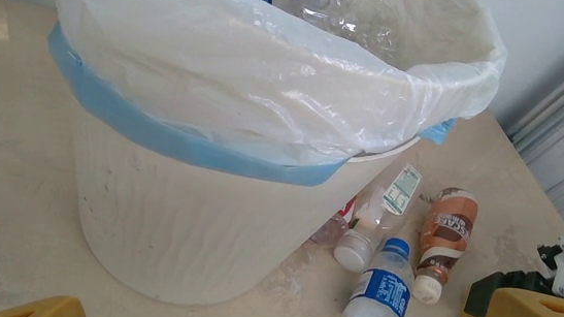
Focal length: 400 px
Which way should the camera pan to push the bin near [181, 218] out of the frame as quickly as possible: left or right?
Right.
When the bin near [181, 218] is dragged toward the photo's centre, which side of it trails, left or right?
Left.
